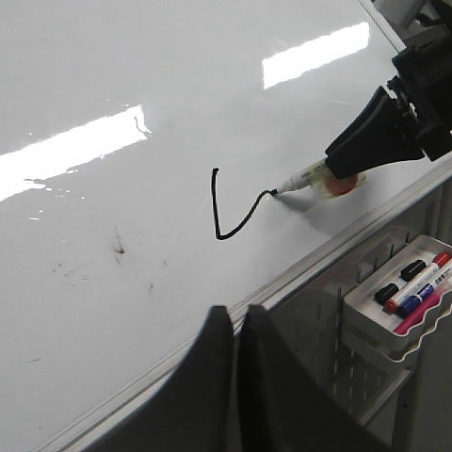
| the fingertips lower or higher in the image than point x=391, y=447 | higher |
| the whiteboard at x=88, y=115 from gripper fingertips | 303 mm |
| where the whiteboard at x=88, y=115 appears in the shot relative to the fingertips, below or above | above |
